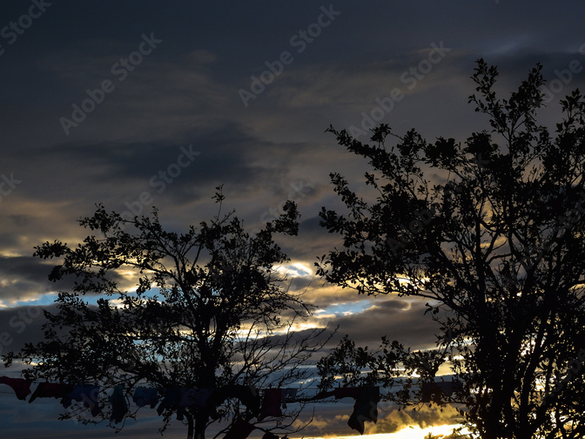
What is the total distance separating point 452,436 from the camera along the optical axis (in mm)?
13926

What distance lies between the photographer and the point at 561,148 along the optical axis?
13.6m

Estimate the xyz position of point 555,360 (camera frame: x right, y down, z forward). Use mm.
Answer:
(6134, 3280, 13501)

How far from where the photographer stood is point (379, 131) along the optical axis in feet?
49.2

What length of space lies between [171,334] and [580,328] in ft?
34.0

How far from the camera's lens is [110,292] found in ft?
56.8

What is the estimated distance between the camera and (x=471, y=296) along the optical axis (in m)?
14.1

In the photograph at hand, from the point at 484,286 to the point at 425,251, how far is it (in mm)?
1626

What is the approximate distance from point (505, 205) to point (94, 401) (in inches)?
421

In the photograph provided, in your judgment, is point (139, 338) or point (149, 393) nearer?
point (149, 393)

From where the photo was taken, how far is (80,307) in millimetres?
16775

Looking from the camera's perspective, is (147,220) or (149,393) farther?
(147,220)

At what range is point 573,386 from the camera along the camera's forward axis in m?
12.6

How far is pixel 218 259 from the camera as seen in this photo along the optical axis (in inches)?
695

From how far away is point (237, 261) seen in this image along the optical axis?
57.8ft

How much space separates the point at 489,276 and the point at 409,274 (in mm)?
1911

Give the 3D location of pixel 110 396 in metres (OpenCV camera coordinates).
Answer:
(-4.34, 4.26, 14.70)

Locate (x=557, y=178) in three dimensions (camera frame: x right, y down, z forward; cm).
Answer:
(624, -98, 1370)

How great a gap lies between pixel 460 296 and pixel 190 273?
7.63 m

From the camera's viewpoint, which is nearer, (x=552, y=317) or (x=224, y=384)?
(x=552, y=317)

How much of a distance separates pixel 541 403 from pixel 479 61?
26.6 ft
